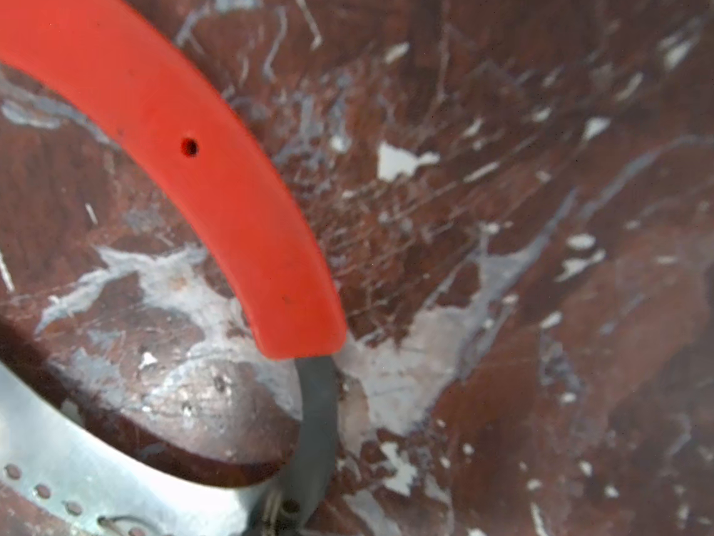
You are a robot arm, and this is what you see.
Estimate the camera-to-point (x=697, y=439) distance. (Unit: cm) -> around 9.0cm
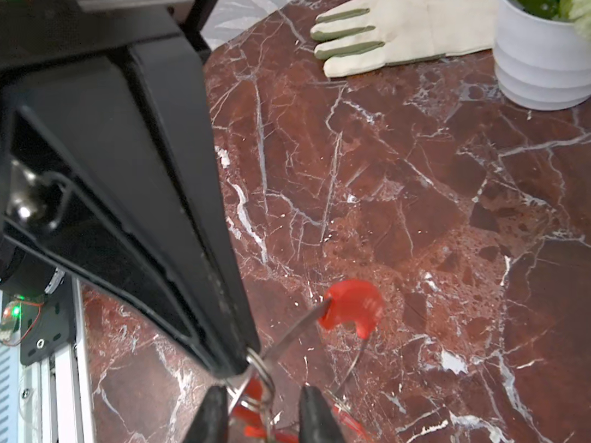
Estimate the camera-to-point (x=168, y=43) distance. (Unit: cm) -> around 8.5cm
